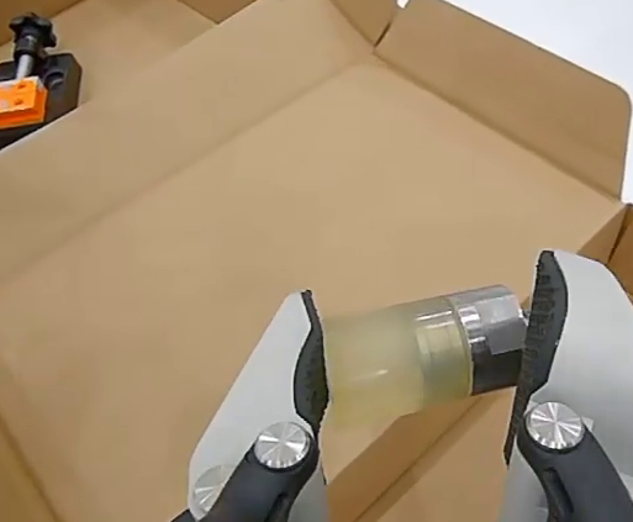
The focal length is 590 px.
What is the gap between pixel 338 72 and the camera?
414 millimetres

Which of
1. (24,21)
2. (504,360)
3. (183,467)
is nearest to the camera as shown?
(504,360)

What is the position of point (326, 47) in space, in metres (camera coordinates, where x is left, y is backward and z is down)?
(-0.001, -0.422, -0.142)

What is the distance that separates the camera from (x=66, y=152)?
380 millimetres

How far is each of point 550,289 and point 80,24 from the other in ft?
1.83

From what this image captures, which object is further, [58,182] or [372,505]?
[58,182]

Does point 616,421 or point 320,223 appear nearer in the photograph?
point 616,421

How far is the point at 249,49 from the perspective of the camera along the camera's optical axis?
416 mm

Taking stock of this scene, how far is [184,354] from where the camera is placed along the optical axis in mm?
300

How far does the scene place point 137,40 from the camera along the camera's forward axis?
1.784ft

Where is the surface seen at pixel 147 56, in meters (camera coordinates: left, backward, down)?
(0.141, -0.530, -0.163)

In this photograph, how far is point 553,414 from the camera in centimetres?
8.6

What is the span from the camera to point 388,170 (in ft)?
1.15

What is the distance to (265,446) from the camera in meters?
0.09

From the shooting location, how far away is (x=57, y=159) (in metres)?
0.38

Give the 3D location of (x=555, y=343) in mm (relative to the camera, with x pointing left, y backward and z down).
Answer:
(-39, -97, 15)

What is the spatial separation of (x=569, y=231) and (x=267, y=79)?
221 mm

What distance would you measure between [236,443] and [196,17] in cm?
52.2

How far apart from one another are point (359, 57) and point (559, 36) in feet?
4.50

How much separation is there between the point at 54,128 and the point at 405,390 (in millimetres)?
324

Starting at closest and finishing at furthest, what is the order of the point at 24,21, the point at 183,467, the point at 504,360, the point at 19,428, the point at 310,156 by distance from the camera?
the point at 504,360, the point at 183,467, the point at 19,428, the point at 310,156, the point at 24,21

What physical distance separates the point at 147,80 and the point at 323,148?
0.389 ft

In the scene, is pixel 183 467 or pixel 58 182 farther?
pixel 58 182
